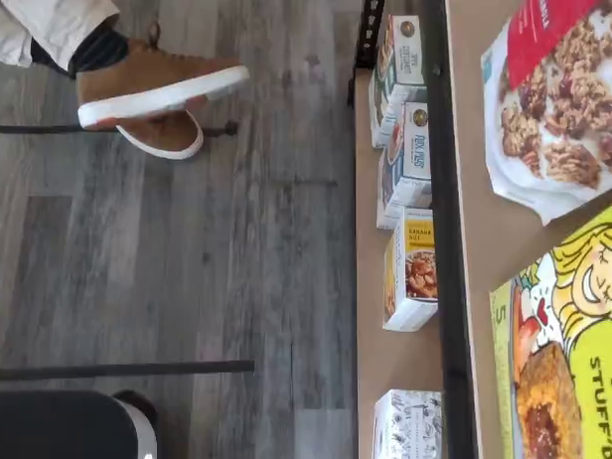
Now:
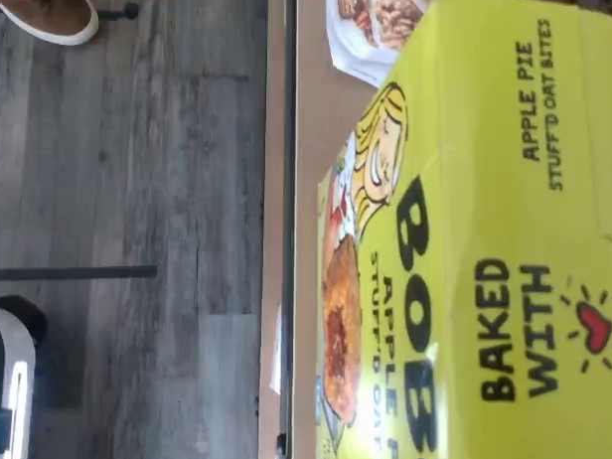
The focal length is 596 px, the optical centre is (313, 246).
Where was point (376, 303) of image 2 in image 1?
[601, 401]
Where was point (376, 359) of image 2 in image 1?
[606, 449]
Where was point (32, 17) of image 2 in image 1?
[146, 136]
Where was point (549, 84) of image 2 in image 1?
out of view
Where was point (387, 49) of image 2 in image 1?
[553, 180]
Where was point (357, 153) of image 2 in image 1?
[558, 273]
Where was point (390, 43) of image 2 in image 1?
[556, 176]
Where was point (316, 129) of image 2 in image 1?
[482, 245]
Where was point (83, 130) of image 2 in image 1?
[189, 234]
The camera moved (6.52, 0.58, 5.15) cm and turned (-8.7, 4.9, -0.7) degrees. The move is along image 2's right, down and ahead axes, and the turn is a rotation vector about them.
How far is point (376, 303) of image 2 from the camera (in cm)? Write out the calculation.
Same point in image 1: (601, 401)
Lens distortion: small
Without the rotation = (601, 401) rotated by (8.7, -4.9, 0.7) degrees = (532, 307)
Shift in x = 532 - 376 = 156 px
Pixels from centre = 532 - 313 = 219 px
Depth = (focal length · move right - pixels from centre · move ahead) / shift = (596 · 6.52 - 219 · 5.15) / 156 = (3885.92 - 1127.85) / 156 = 2758.07 / 156 = 17.7 cm
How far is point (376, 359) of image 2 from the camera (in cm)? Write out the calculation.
Same point in image 1: (606, 449)
Lens distortion: small
Without the rotation = (606, 449) rotated by (8.7, -4.9, 0.7) degrees = (534, 350)
Shift in x = 534 - 376 = 158 px
Pixels from centre = 534 - 313 = 221 px
Depth = (focal length · move right - pixels from centre · move ahead) / shift = (596 · 6.52 - 221 · 5.15) / 158 = (3885.92 - 1138.15) / 158 = 2747.77 / 158 = 17.4 cm
